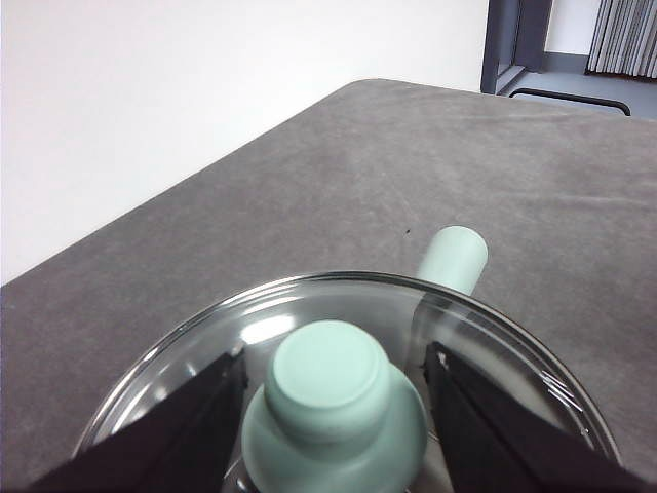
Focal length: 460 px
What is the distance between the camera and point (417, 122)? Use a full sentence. Point (417, 122) is at a depth of 25.8 in.
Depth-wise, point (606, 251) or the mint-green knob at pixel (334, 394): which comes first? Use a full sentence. Of point (606, 251) and the mint-green knob at pixel (334, 394), the one in front from the camera's view is the mint-green knob at pixel (334, 394).
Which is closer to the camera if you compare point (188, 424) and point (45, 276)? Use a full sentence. Of point (188, 424) and point (45, 276), the shallower in depth is point (188, 424).
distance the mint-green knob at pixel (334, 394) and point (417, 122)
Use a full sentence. The estimated distance from point (417, 122) to the mint-green knob at pixel (334, 394) is 23.5 in.
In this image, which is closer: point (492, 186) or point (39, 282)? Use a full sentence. In the depth comparison of point (492, 186) and point (39, 282), the closer one is point (39, 282).
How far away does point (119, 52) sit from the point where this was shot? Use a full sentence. The z-distance from the camera to point (119, 52) is 18.4 in.
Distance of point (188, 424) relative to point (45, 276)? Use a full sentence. The vector from point (45, 276) to point (188, 424) has a length of 17.3 in.
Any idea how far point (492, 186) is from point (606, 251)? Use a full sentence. distance from point (492, 186) to point (606, 251) is roughly 5.4 in
